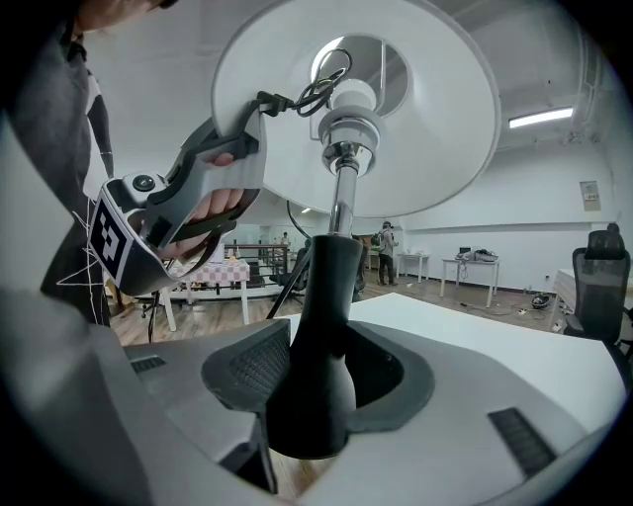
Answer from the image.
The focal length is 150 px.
Tell me if point <205, 319> is beyond 2.8 m from the camera.
A. No
B. Yes
Answer:
A
So is point <242, 293> further from the camera than 3.4 m, would you say?
A. Yes
B. No
Answer:
B
distance from camera to point <298, 297>?
A. 2.60 m
B. 1.33 m
Answer:
A
What's the camera's distance to point <450, 227>?
A. 6.91 m
B. 4.75 m
C. 3.26 m
Answer:
C
